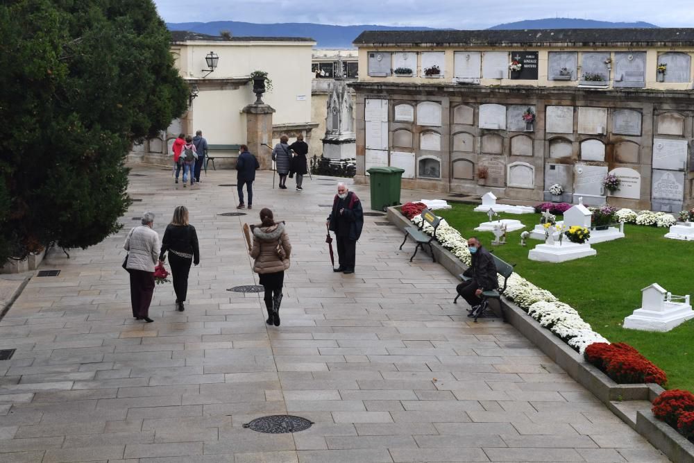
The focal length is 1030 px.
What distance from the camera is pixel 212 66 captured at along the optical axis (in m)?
37.9

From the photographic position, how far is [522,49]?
28.5 metres

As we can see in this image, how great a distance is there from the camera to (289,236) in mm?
22812

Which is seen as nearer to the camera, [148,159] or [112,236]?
[112,236]

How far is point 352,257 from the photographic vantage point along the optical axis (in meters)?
19.2

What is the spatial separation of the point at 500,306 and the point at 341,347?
10.7 ft

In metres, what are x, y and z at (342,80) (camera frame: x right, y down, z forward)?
(-0.19, -6.28, 43.09)

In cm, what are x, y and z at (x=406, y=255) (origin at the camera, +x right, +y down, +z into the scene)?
(123, 49, 2133)

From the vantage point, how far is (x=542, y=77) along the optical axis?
1109 inches

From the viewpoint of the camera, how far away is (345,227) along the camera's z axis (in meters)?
19.0

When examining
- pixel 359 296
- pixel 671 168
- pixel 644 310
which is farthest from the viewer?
pixel 671 168

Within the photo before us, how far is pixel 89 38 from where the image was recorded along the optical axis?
41.5 feet

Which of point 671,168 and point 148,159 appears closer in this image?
point 671,168

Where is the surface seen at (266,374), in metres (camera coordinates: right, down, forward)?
(-0.99, 1.76, 12.73)

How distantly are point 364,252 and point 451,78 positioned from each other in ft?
34.4

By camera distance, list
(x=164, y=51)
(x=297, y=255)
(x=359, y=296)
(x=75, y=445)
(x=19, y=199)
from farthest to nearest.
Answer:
1. (x=164, y=51)
2. (x=297, y=255)
3. (x=359, y=296)
4. (x=19, y=199)
5. (x=75, y=445)

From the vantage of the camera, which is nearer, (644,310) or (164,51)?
(644,310)

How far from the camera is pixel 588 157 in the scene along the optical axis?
27.4 meters

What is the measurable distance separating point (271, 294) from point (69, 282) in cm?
499

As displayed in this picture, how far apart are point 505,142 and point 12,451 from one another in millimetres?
21365

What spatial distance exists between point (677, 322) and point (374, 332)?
14.0 ft

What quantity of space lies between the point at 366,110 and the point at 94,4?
388 inches

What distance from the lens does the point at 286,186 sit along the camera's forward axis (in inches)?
1273
